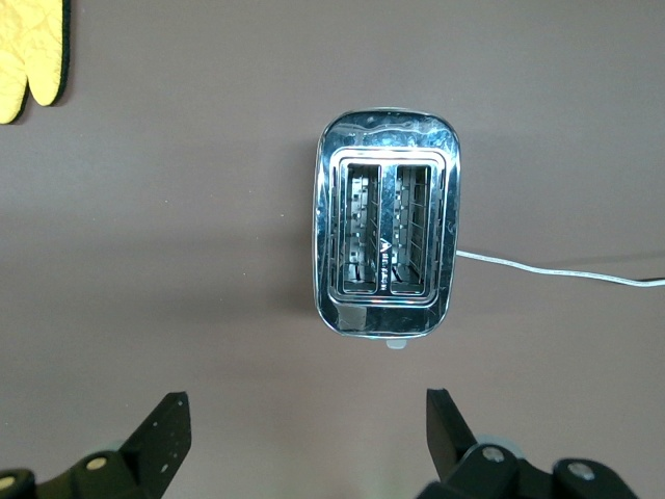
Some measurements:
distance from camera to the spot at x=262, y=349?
0.651m
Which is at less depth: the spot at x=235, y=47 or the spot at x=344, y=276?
the spot at x=344, y=276
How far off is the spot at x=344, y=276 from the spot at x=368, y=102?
0.279m
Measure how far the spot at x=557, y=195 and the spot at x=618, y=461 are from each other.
0.460m
